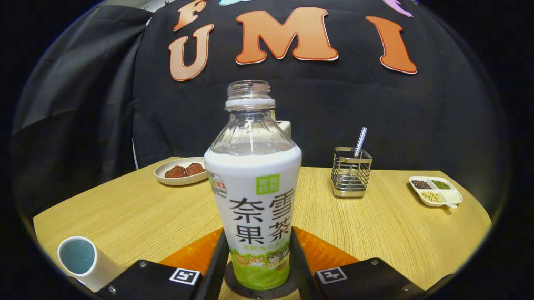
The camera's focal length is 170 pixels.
The bottle is roughly 49 millimetres across.
Relative to the camera, the bottle sits at a depth of 80 millimetres.
